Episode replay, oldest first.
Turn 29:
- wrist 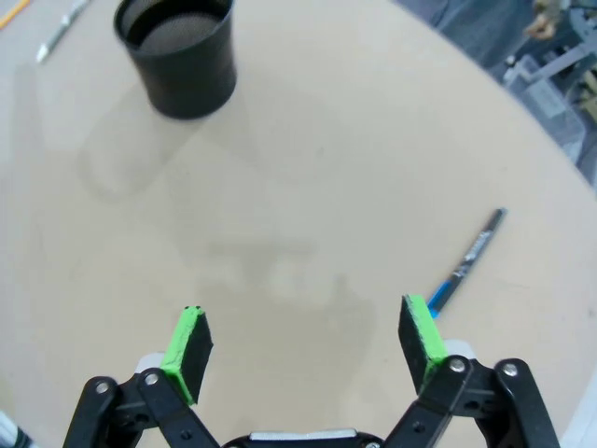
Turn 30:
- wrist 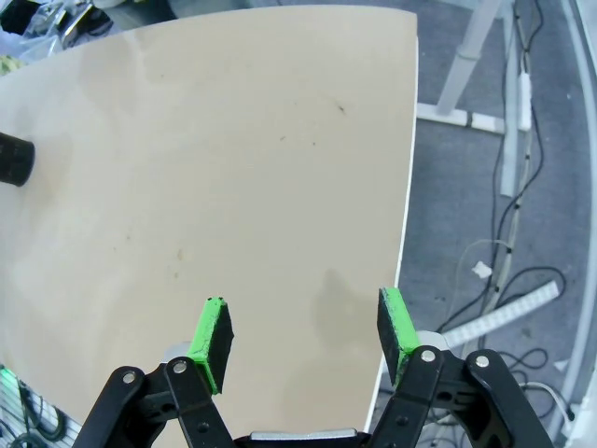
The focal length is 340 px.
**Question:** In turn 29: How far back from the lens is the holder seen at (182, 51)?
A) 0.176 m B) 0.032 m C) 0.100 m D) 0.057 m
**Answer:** A) 0.176 m

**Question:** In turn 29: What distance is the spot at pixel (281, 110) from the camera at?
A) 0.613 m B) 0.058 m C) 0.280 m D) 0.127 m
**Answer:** C) 0.280 m

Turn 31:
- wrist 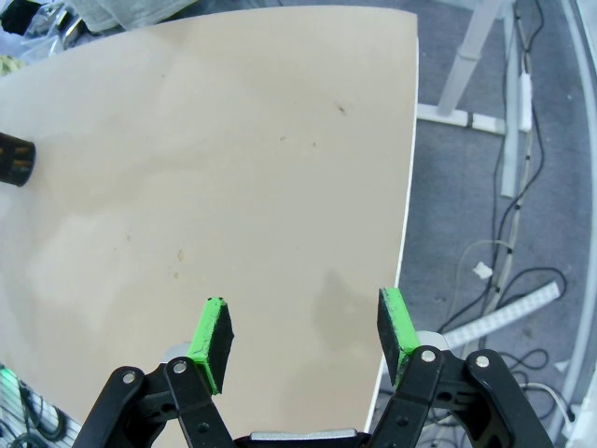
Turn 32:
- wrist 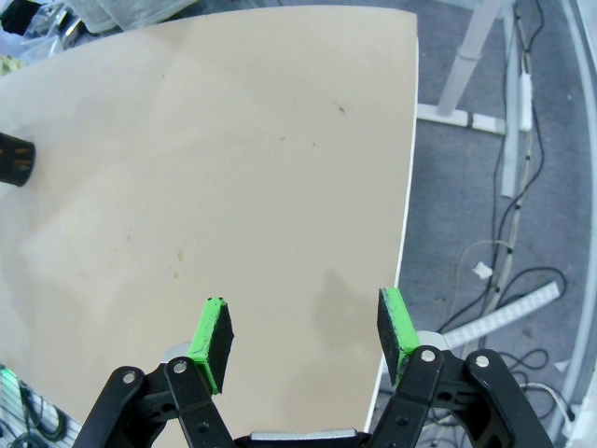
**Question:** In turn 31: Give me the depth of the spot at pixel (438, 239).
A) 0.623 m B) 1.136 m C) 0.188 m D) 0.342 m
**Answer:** B) 1.136 m

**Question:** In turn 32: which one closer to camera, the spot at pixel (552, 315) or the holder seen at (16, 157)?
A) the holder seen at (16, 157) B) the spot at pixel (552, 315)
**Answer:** A) the holder seen at (16, 157)

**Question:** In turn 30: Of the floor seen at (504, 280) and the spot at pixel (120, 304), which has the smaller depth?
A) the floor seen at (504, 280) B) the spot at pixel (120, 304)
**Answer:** B) the spot at pixel (120, 304)

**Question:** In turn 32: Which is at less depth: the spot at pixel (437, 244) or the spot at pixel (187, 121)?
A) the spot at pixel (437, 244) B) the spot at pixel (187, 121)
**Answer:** B) the spot at pixel (187, 121)

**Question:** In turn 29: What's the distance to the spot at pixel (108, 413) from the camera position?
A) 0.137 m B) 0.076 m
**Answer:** B) 0.076 m

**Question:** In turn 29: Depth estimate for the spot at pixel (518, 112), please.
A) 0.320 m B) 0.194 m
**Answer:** A) 0.320 m

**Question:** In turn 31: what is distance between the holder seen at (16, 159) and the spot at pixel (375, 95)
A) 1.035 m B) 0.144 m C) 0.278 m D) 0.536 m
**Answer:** D) 0.536 m

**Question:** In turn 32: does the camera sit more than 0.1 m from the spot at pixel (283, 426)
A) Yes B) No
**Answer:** A) Yes

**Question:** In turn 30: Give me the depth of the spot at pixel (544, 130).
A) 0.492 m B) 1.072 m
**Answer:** B) 1.072 m

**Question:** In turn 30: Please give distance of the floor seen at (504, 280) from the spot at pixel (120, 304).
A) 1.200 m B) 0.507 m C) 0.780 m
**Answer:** A) 1.200 m

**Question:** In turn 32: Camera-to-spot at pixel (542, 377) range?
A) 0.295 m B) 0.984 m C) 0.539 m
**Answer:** B) 0.984 m

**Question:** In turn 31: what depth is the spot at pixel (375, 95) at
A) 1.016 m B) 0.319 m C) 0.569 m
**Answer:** B) 0.319 m

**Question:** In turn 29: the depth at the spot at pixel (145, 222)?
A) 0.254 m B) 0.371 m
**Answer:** A) 0.254 m

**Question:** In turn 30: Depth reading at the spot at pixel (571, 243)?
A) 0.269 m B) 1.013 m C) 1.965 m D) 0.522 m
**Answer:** B) 1.013 m

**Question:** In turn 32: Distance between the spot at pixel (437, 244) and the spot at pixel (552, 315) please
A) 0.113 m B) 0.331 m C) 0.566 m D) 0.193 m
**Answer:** C) 0.566 m

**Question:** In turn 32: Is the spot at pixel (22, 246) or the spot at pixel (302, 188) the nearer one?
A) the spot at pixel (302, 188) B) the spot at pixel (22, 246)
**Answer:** A) the spot at pixel (302, 188)

